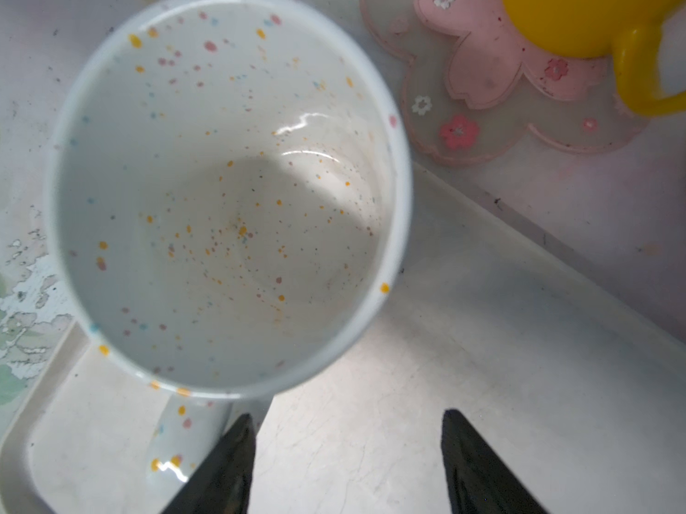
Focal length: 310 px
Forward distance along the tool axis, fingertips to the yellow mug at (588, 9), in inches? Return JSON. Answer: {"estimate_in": 3.2}
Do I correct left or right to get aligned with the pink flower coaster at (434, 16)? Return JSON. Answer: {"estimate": "right"}
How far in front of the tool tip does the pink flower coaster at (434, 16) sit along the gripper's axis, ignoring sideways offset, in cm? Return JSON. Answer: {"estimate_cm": 13.4}
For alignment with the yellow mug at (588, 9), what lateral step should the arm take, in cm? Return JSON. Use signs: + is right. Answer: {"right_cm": 9.2}
